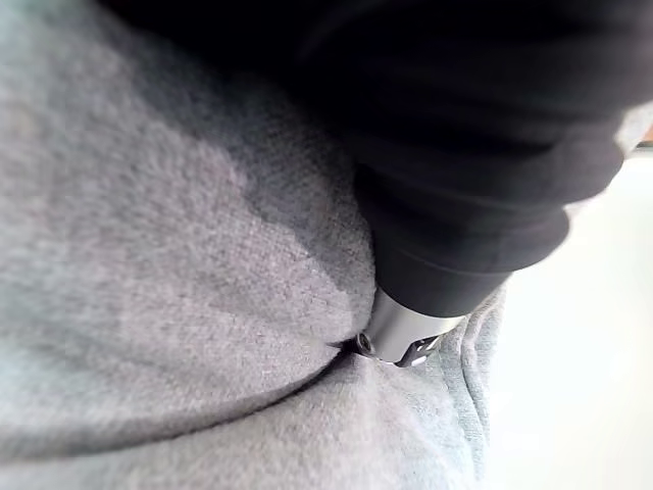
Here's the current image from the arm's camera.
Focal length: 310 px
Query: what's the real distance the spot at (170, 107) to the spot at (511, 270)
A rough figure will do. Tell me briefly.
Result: About 7 cm apart.
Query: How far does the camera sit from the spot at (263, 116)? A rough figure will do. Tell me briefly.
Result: Looks like 5 cm.
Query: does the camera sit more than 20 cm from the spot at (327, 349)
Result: No
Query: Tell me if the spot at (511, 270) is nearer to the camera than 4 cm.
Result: No
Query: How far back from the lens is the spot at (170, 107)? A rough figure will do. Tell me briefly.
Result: Depth: 4 cm.
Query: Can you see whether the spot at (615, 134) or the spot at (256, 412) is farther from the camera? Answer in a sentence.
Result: The spot at (256, 412) is more distant.
